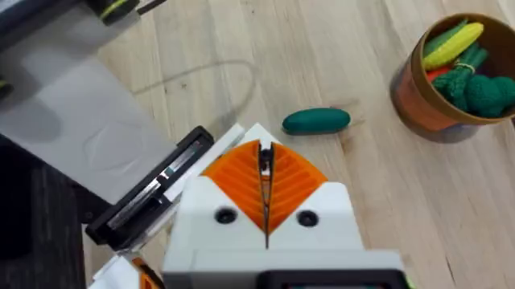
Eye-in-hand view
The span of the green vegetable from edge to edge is 0.04 metres.
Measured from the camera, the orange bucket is 0.37 metres away.
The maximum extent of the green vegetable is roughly 0.09 metres.
